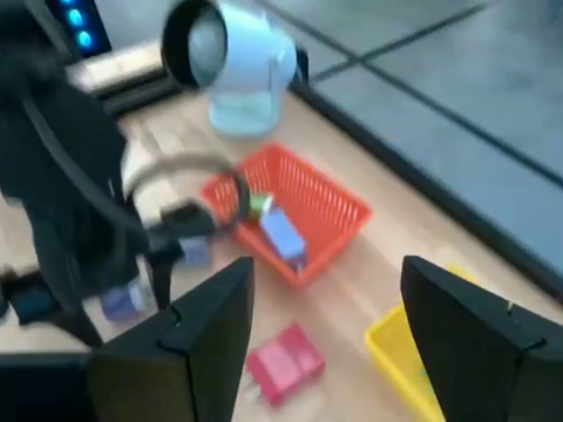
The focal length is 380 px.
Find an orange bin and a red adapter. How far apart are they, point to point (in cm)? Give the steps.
Orange bin: pixel (327, 212), depth: about 43.6 cm
Red adapter: pixel (286, 362), depth: about 31.9 cm
Gap in the image plane: about 13.2 cm
Depth gap = 43.6 - 31.9 = 11.7 cm
Distance = sqrt(gap in the image plane^2 + depth gap^2) = sqrt(13.2^2 + 11.7^2) = 17.6 cm
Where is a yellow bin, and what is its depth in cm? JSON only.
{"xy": [389, 341], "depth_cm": 33.3}
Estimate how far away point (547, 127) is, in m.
1.876
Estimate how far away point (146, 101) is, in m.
0.583
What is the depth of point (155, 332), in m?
0.064
